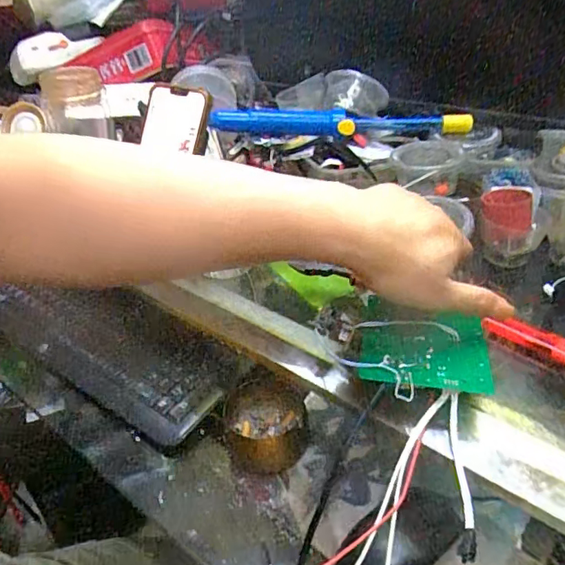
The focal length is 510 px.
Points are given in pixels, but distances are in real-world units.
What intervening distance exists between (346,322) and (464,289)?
0.098 meters

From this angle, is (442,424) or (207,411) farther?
(207,411)

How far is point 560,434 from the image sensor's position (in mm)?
358

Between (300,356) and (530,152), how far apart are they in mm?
365

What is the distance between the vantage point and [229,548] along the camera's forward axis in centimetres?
41.6

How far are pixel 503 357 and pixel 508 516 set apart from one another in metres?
0.131

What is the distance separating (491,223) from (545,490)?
25.2 centimetres

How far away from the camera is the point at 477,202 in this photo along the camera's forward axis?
1.716 ft

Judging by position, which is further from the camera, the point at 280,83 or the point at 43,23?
the point at 43,23

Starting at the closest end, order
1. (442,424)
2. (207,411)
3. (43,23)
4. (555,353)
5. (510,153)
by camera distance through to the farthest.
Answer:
(442,424) → (555,353) → (207,411) → (510,153) → (43,23)

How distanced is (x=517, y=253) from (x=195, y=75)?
43.1cm

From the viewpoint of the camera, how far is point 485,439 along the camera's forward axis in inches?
13.79

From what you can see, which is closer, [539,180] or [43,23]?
[539,180]

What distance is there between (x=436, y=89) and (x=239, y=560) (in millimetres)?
575

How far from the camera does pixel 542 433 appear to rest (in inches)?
14.15

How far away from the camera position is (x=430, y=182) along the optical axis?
559 mm

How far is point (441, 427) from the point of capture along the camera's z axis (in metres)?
0.359

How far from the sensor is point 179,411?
52.3cm

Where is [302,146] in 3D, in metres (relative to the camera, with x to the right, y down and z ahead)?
(0.024, -0.161, 0.608)

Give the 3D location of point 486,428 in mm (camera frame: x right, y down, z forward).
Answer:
(143, 102, 360)

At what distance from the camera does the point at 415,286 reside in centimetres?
35.8

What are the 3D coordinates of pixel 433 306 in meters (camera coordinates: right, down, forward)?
(0.109, 0.017, 0.373)

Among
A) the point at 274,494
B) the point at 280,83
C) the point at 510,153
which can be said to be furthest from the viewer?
the point at 280,83
